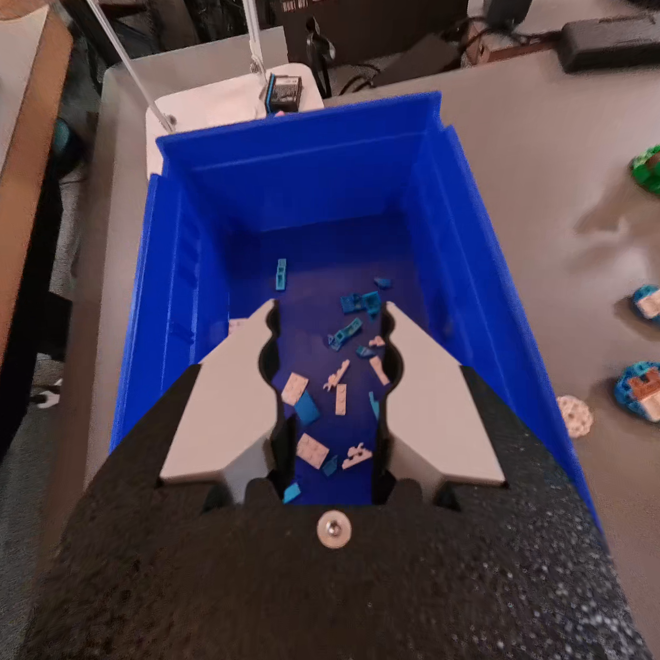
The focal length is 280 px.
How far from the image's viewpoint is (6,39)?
33.5 centimetres

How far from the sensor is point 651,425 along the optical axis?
0.213 meters

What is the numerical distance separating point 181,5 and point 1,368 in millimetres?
2554

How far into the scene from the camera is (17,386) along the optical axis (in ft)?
0.848

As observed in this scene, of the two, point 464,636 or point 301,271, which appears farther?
point 301,271

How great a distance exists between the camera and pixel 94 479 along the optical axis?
0.198 feet

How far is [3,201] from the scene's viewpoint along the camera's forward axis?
25.1 centimetres

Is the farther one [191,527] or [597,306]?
[597,306]

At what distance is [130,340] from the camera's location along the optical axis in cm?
15.8

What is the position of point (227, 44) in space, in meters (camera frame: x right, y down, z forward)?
(-0.152, -0.421, 0.422)

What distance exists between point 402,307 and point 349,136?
145 mm

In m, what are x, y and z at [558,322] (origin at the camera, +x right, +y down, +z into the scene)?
(0.198, -0.007, 0.245)

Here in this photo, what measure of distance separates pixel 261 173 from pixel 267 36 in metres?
0.351

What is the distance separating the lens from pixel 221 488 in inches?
2.45

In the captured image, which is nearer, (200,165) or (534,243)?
(200,165)

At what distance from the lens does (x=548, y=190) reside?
0.290 meters

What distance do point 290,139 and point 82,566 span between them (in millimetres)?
257

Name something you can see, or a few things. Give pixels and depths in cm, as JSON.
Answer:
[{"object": "black box", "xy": [284, 93], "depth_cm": 35.3}, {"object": "deep blue bin", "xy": [296, 166], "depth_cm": 24.1}]
